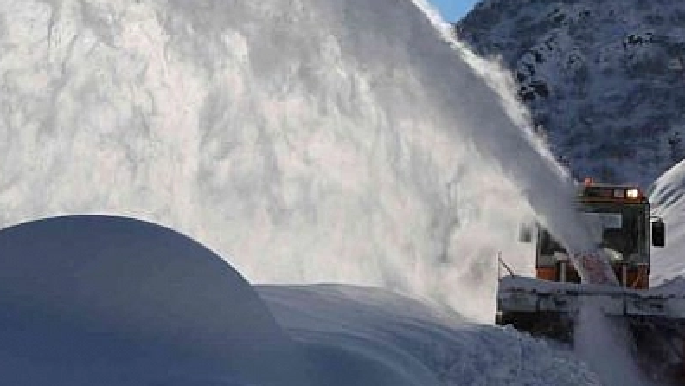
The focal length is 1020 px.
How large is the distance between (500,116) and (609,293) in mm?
2297

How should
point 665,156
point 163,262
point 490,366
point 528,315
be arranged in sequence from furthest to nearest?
1. point 665,156
2. point 528,315
3. point 490,366
4. point 163,262

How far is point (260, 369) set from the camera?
14.4ft

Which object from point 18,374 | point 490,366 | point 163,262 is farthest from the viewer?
point 490,366

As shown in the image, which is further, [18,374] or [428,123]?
[428,123]

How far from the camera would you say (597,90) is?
76.4 metres

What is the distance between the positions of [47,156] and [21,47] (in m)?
1.44

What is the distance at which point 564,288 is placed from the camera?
1175 cm

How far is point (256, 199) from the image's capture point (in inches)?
536

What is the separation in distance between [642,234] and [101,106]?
24.0 feet

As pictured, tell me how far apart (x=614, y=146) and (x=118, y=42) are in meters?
59.1

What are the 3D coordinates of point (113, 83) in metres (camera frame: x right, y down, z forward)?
(-2.94, -1.40, 12.87)

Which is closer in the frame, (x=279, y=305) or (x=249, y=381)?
(x=249, y=381)

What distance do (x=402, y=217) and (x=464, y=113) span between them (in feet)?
6.80

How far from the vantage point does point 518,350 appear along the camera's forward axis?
7467 millimetres

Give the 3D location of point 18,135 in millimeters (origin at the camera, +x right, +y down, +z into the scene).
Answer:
(-4057, -710, 12468)

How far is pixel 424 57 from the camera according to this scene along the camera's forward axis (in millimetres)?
12083

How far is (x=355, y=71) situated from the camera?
12272 millimetres

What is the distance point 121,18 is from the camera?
1232cm

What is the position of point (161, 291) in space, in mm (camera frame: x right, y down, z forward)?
(-765, 417, 4284)

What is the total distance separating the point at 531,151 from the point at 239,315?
7.91 meters

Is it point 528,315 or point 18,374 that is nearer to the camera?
point 18,374

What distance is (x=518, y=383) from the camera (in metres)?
6.53
